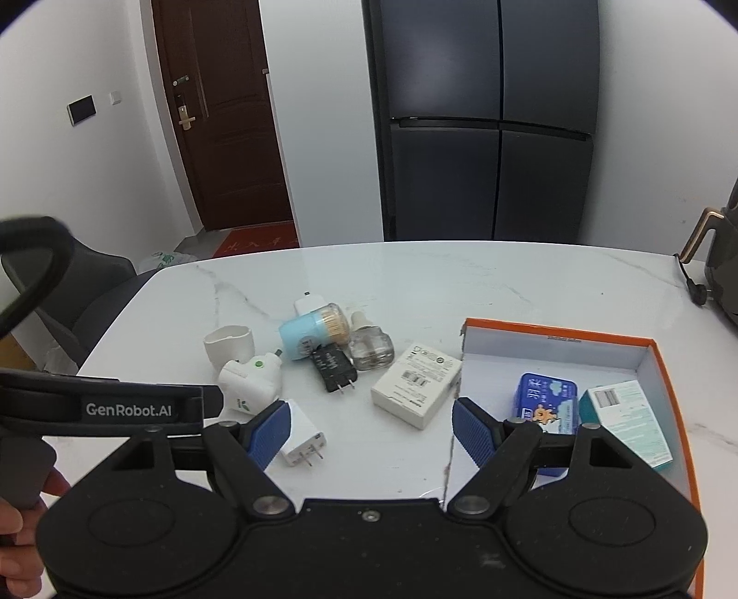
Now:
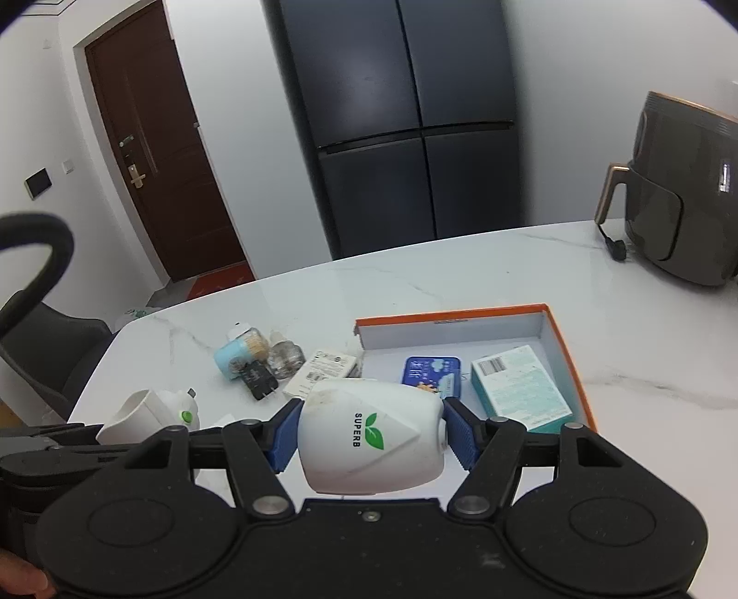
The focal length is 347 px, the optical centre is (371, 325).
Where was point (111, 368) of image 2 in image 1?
[138, 318]
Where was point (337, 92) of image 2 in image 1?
[421, 66]
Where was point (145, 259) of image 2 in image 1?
[180, 203]
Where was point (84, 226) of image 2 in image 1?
[122, 160]
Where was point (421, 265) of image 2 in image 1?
[514, 266]
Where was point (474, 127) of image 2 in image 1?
[552, 132]
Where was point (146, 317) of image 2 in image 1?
[186, 265]
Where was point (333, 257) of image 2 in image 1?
[388, 237]
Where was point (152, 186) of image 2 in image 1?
[201, 130]
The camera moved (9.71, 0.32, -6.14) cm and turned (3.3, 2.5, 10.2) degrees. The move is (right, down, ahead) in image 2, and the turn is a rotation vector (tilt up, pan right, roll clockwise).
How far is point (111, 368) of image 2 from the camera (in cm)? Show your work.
In image 1: (138, 318)
Lens distortion: too large to triangulate
Estimated depth ≈ 52.1 cm
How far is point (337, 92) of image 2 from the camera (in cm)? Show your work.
In image 1: (421, 66)
Lens distortion: too large to triangulate
Estimated depth ≈ 102.3 cm
